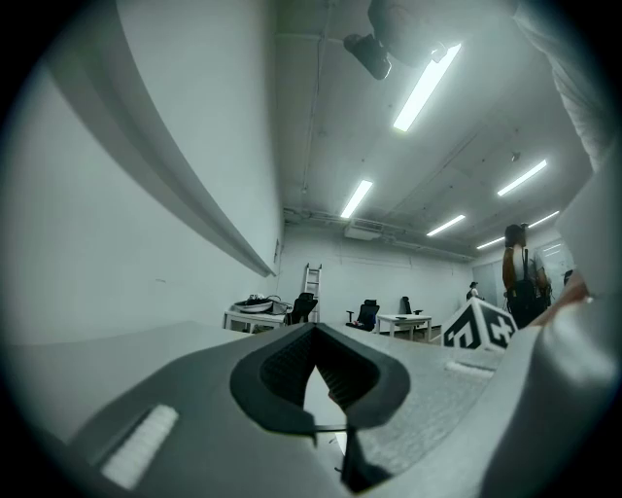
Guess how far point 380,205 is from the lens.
3.34 metres.
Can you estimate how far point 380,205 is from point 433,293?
3.69 metres.
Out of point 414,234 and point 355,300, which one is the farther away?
Point 414,234.
